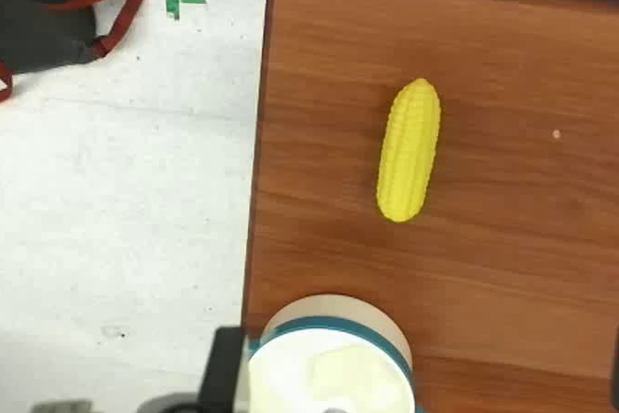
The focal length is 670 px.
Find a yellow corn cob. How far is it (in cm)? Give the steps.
Position in the image: (412, 120)
Endpoints: (394, 220), (423, 78)
Apparent span = sqrt((423 - 394)^2 + (220 - 78)^2) = 145 px
Real span ≈ 8.6 cm
Depth = focal length * real span / apparent span = 670 * 8.6 / 145 = 39.7 cm
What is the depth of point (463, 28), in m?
0.406
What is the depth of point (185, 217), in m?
1.359
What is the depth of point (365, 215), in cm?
47.8
